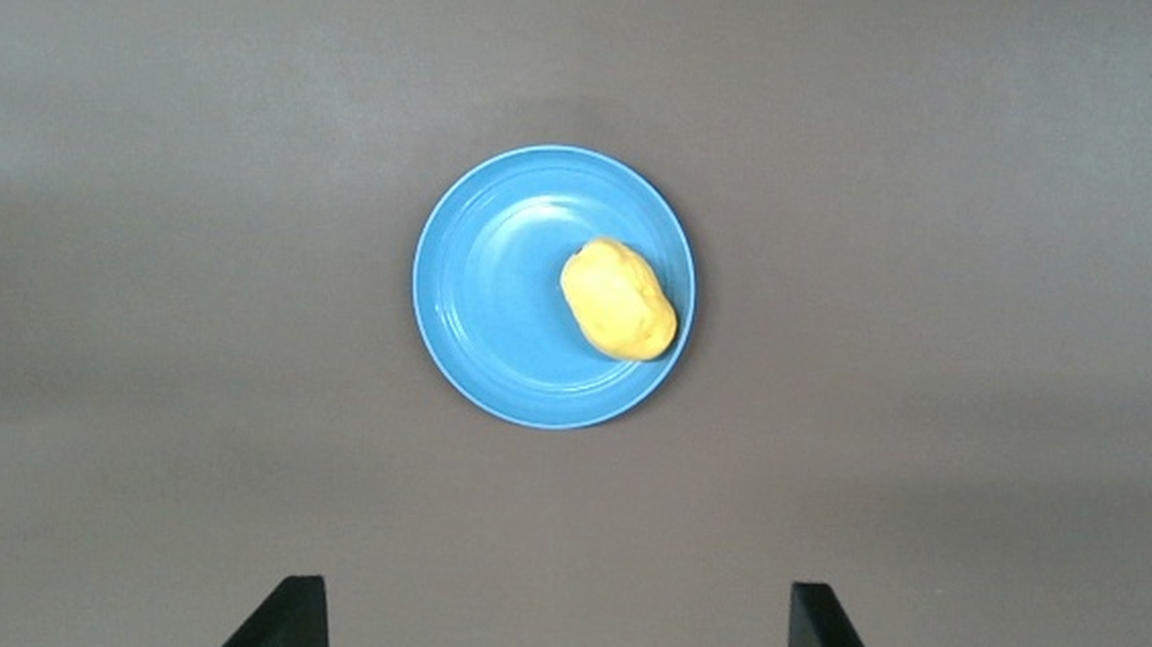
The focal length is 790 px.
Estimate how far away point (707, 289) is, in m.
0.56
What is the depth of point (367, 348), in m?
0.59
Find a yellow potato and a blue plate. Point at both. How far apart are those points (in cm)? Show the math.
Yellow potato: pixel (623, 312), depth: about 52.2 cm
Blue plate: pixel (497, 326), depth: about 57.2 cm
Gap across the image: about 9.2 cm
Depth gap = 57.2 - 52.2 = 5.0 cm
Distance = sqrt(gap across the image^2 + depth gap^2) = sqrt(9.2^2 + 5.0^2) = 10.5 cm
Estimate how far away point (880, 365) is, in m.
0.56
